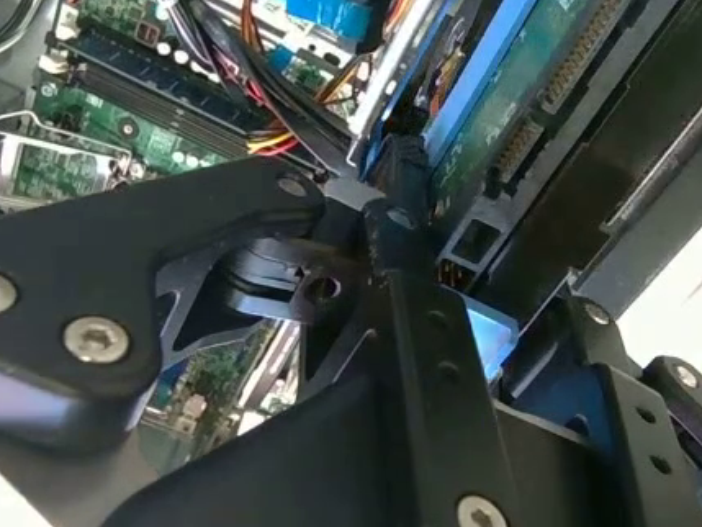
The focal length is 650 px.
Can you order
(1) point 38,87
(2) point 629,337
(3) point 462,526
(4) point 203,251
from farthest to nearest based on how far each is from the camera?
(2) point 629,337 → (1) point 38,87 → (4) point 203,251 → (3) point 462,526

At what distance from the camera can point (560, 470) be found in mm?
82

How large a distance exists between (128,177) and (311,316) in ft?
0.985

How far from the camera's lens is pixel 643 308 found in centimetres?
41.1

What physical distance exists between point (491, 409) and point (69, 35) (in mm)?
310

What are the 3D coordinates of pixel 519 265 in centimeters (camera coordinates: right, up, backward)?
(3.3, 0.0, -12.5)

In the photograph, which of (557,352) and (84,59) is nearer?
(557,352)

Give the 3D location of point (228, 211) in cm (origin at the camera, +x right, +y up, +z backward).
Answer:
(-1.8, 0.8, -9.7)

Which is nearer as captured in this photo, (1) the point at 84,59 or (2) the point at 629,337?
(1) the point at 84,59

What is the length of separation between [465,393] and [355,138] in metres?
0.142

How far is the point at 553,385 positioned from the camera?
108mm

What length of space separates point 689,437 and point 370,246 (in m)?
0.062

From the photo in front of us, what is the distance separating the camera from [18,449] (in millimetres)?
66

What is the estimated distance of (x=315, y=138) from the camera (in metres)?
0.276

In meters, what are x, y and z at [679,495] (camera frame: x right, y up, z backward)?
(0.040, -0.028, -0.076)

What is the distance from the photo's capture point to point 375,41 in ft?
0.474

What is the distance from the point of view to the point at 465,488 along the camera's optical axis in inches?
2.57

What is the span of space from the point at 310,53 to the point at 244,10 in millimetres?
51

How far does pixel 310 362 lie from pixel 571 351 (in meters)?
0.044

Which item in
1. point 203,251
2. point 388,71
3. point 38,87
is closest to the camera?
point 203,251

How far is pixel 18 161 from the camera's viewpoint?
1.202 ft

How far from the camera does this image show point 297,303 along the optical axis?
0.107 m

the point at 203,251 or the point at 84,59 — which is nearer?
the point at 203,251
